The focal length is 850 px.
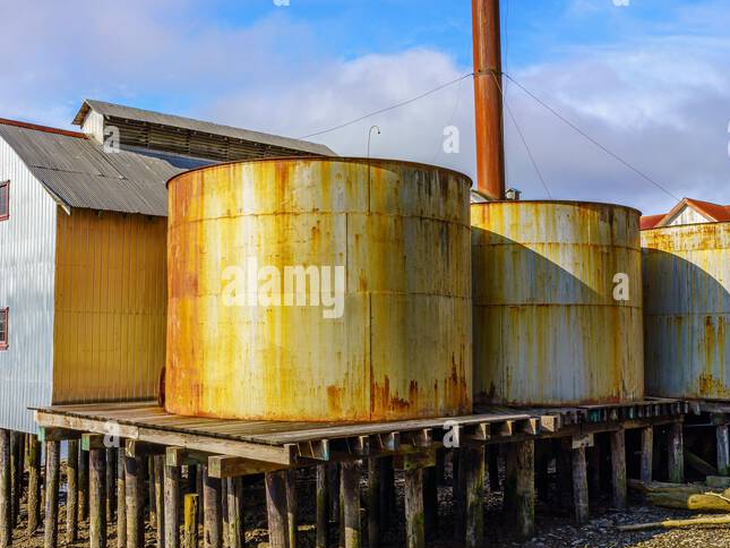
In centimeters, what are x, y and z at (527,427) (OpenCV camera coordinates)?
(313, 300, 1668)

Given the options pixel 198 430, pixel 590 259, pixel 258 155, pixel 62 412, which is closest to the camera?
pixel 198 430

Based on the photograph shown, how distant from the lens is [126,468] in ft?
51.6

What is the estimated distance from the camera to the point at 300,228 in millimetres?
15093

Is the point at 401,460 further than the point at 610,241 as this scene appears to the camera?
No

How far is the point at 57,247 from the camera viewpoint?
17836 mm

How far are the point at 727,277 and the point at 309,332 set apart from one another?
13.3m

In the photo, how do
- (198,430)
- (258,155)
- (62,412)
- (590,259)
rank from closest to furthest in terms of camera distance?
(198,430) < (62,412) < (590,259) < (258,155)

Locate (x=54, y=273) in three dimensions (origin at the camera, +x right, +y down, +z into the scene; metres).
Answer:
(-6.66, -0.02, 17.73)

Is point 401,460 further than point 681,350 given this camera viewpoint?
No

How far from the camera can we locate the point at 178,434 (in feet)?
45.0

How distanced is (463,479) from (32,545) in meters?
10.9

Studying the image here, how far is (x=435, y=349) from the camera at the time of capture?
52.4ft

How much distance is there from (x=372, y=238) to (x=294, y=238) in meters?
1.40

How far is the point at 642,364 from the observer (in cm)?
2167

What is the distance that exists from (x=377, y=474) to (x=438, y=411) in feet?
8.71

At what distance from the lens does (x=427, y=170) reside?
53.4ft

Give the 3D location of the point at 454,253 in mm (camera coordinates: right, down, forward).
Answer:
(1696, -383, 16815)

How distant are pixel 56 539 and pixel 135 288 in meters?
5.83

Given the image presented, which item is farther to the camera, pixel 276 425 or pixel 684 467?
pixel 684 467

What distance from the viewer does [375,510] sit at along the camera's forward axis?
56.8ft

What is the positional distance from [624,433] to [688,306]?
506 centimetres

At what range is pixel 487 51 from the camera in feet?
93.6
